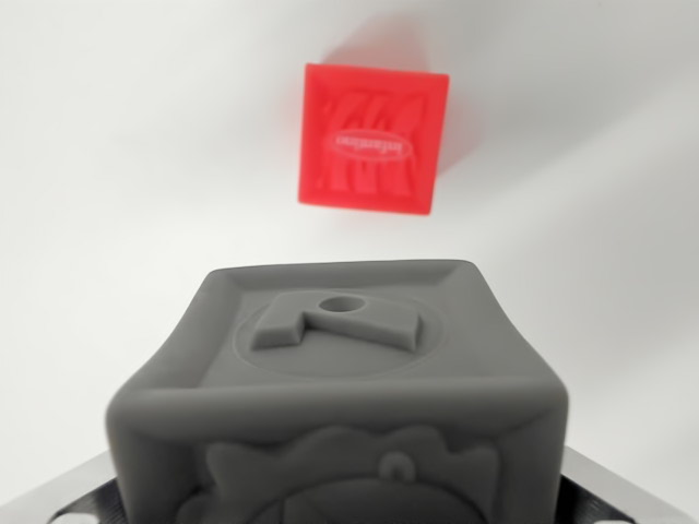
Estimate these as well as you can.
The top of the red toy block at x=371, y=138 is 2.2 inches above the tabletop.
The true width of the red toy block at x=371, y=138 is 2.1 inches.
